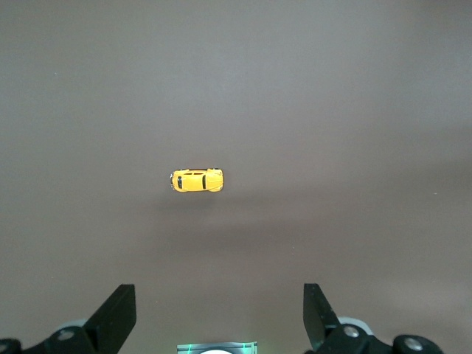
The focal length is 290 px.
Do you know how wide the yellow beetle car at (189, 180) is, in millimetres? Approx. 46 mm.
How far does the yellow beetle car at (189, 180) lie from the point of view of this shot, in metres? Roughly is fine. Approx. 0.58 m.
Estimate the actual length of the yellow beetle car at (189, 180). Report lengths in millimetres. Approx. 108 mm.
